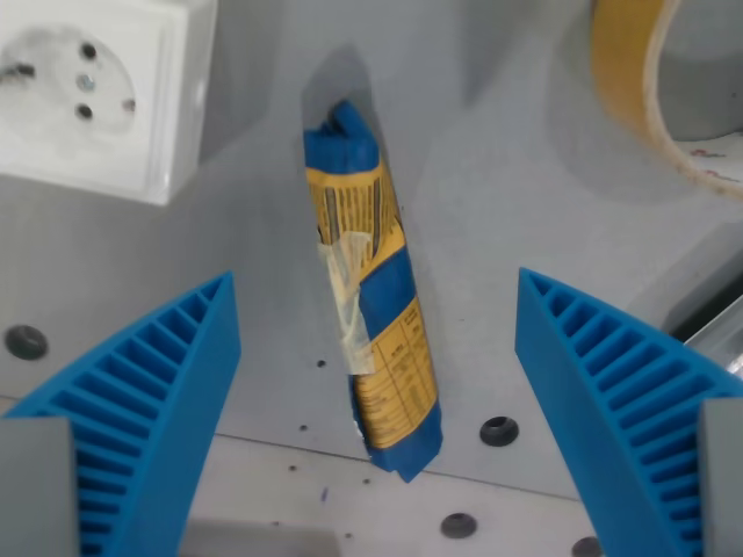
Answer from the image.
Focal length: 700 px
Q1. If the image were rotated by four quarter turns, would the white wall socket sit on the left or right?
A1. left

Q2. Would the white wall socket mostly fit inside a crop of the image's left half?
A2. yes

